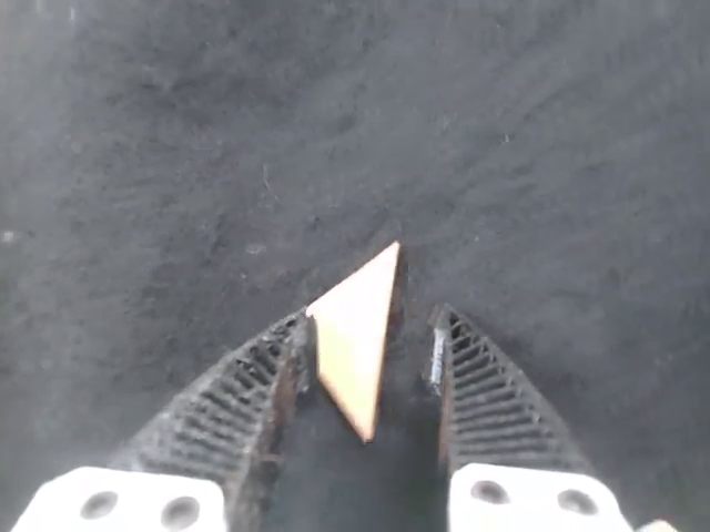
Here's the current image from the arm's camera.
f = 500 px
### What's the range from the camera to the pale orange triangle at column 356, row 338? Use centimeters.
Roughly 12 cm.

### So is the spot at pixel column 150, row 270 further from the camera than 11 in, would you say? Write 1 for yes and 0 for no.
0

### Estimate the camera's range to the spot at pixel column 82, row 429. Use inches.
Roughly 5 in.

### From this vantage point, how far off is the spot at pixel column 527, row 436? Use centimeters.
Roughly 9 cm.

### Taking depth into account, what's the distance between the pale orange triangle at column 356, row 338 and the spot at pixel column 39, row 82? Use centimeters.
Roughly 10 cm.

